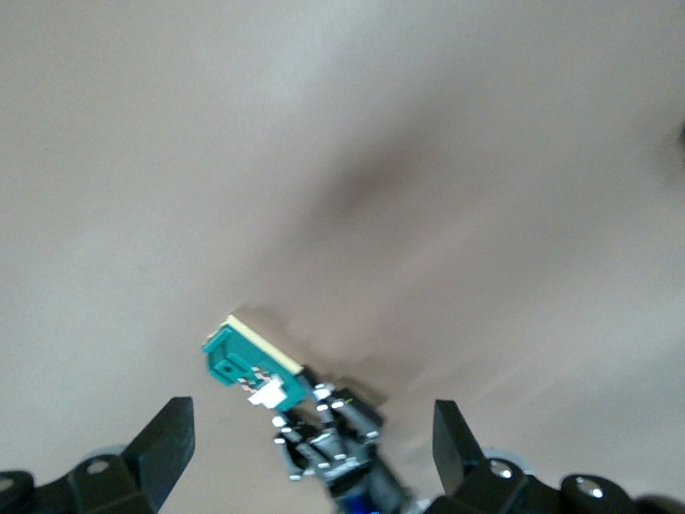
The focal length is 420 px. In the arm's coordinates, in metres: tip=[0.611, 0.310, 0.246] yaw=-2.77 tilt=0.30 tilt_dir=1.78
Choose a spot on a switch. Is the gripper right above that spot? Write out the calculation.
Switch: pixel (238, 359)
Spot straight below the gripper: (343, 214)
Offset right in the picture ≈ -0.105 m
Offset up in the picture ≈ -0.138 m
Picture right, in the arm's axes = (cos(yaw), sin(yaw)) = (cos(-2.77), sin(-2.77)) = (-0.932, -0.363)
Picture up, in the arm's axes = (-sin(yaw), cos(yaw)) = (0.363, -0.932)
Move = offset right × picture right + offset up × picture up = -0.105 × (-0.932, -0.363) + (-0.138) × (0.363, -0.932) = (0.048, 0.167) m
Target = tip + move = (0.611, 0.310) + (0.048, 0.167) = (0.659, 0.477) m
Distance to move = √(0.048² + 0.167²) = 0.174 m
Lined up (within 0.02 m)? 0.174 ≥ 0.02, so no
